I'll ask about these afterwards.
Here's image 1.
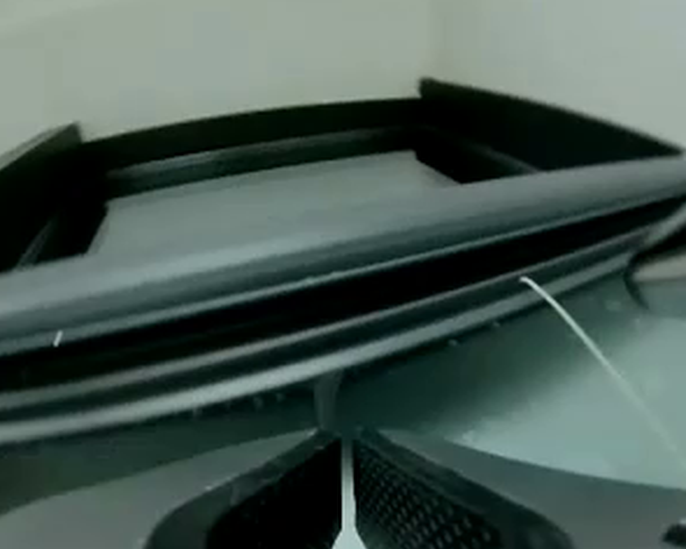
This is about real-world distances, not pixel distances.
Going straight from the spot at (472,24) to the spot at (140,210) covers 83.7 centimetres.
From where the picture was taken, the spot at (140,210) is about 64.3 centimetres away.
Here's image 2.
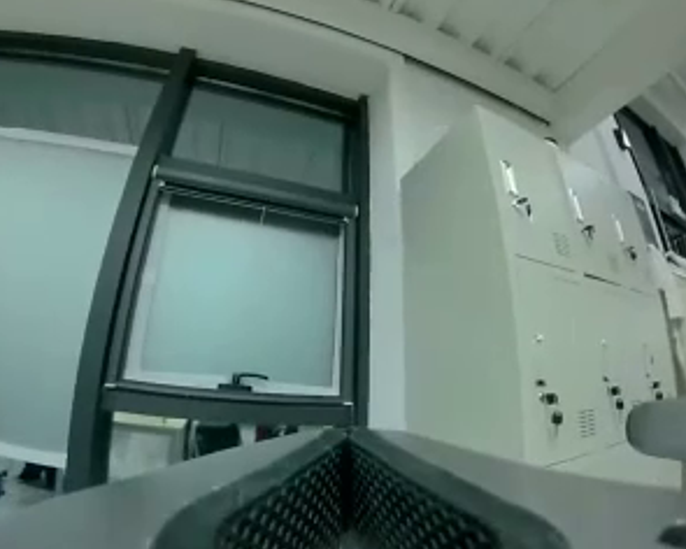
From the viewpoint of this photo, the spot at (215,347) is 118.6 centimetres away.
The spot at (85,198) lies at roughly 113.9 centimetres from the camera.
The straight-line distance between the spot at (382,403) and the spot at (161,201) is 109.8 centimetres.
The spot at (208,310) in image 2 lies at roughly 121.7 centimetres from the camera.
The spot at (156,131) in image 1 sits 68.5 centimetres from the camera.
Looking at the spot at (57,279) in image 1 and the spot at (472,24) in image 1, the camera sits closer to the spot at (57,279) in image 1.
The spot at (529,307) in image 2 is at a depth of 68.1 centimetres.
